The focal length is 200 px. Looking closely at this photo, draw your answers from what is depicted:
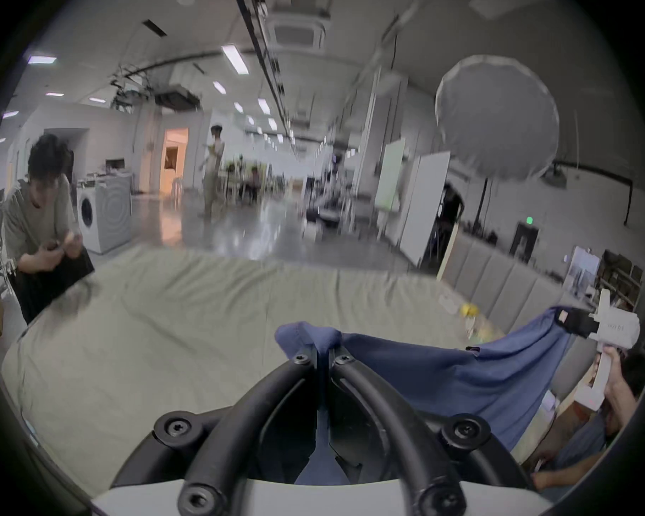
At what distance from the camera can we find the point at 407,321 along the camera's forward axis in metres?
0.745

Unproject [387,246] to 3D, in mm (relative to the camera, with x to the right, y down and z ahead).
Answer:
(1254, -220, 3785)

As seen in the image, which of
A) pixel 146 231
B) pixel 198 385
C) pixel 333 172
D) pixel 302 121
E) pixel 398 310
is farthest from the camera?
pixel 302 121

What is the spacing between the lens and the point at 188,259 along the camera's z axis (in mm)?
858

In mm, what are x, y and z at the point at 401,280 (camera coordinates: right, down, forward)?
(464, 134, 1126)

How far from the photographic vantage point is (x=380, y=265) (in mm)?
2736

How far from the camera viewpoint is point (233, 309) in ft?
2.027

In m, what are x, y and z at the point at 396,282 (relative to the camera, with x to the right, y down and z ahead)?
(0.416, 0.138, 1.089)

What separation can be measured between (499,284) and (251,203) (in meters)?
5.814

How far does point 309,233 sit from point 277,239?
0.604 metres

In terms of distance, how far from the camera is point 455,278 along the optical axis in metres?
1.094

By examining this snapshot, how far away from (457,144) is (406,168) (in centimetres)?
302.2

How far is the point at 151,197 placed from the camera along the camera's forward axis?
14.825ft

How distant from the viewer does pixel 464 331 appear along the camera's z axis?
0.699m

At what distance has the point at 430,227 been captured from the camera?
2.632m

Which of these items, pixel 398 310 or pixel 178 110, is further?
pixel 178 110

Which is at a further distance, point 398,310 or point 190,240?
point 190,240

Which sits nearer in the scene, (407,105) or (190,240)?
(190,240)

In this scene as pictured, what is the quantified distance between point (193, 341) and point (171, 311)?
160 millimetres

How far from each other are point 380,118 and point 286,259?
18.181 feet

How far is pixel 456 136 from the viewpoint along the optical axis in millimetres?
958

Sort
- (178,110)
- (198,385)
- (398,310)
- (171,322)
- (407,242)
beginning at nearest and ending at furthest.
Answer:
(198,385)
(171,322)
(398,310)
(407,242)
(178,110)

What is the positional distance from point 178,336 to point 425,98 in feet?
27.762
